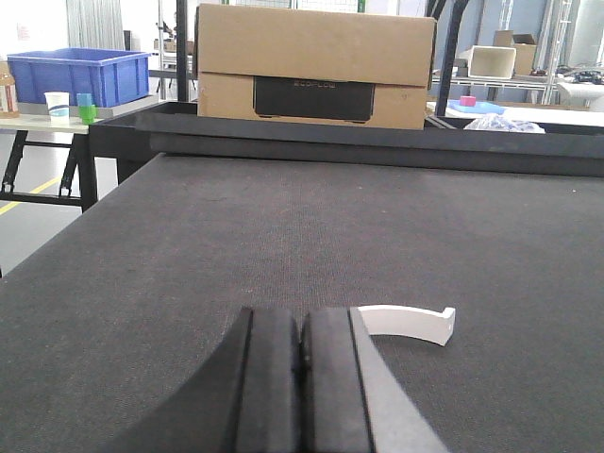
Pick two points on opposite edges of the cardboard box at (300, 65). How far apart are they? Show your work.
Physical size ≈ 44.3 cm
Endpoints: (198, 59), (429, 74)
Size in pixels = √((429 - 198)² + (74 - 59)²) = 231 px
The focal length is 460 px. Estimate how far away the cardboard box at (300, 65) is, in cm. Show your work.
Distance from the camera = focal length × physical size / size in pixels = 460 × 44.3 / 231 = 88.2 cm
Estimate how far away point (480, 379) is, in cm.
34.9
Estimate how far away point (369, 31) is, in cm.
87.9
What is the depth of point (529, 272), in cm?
52.4
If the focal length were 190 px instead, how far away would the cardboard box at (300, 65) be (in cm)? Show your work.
Distance from the camera = focal length × physical size / size in pixels = 190 × 44.3 / 231 = 36.4 cm
